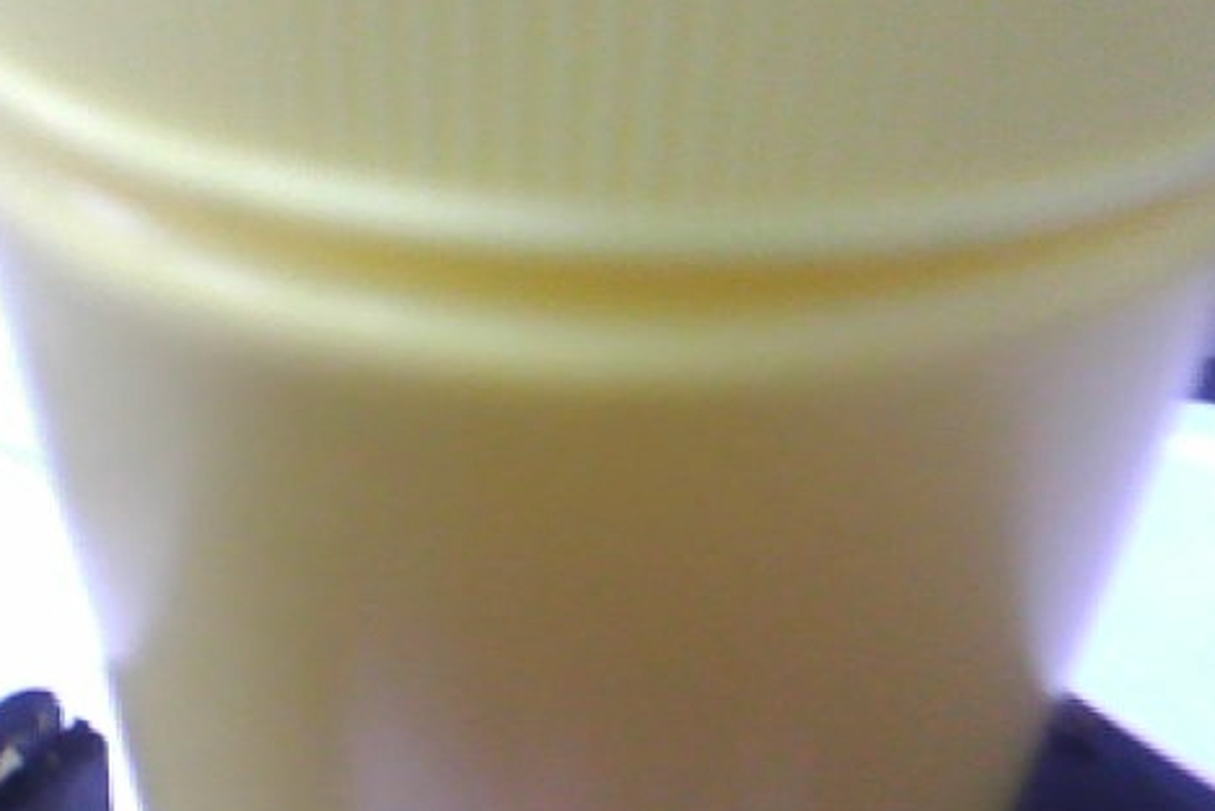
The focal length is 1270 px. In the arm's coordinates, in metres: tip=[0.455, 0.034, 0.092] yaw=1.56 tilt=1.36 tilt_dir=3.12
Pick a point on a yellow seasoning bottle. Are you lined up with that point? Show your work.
Yellow seasoning bottle: at (610, 288)
Spot straight below the gripper: (527, 770)
Offset right in the picture ≈ 0.007 m
Offset up in the picture ≈ 0.019 m
Picture right, in the arm's axes = (cos(yaw), sin(yaw)) = (cos(1.56), sin(1.56)) = (0.011, 1.000)
Picture up, in the arm's axes = (-sin(yaw), cos(yaw)) = (-1.000, 0.011)
Move = offset right × picture right + offset up × picture up = 0.007 × (0.011, 1.000) + 0.019 × (-1.000, 0.011) = (-0.019, 0.007) m
Goal = tip + move = (0.455, 0.034) + (-0.019, 0.007) = (0.436, 0.041) m
Length of the move = √((-0.019)² + 0.007²) = 0.02025 m
Lined up (within 0.02 m)? 0.02025 ≥ 0.02, so no
